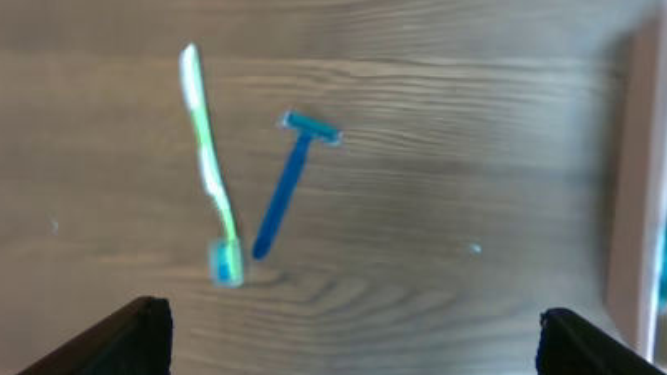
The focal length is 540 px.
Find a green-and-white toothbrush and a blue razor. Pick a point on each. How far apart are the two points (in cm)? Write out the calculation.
Green-and-white toothbrush: at (226, 258), depth ≈ 41.9 cm
Blue razor: at (311, 128), depth ≈ 39.9 cm
Difference across the image ≈ 12.1 cm
Depth difference = 41.9 − 39.9 = 2.0 cm
Total distance = √(difference across the image² + depth difference²) = √(12.1² + 2.0²) = 12.3 cm
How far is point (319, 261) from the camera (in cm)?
40.1
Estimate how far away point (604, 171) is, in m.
0.35
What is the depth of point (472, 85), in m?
0.37
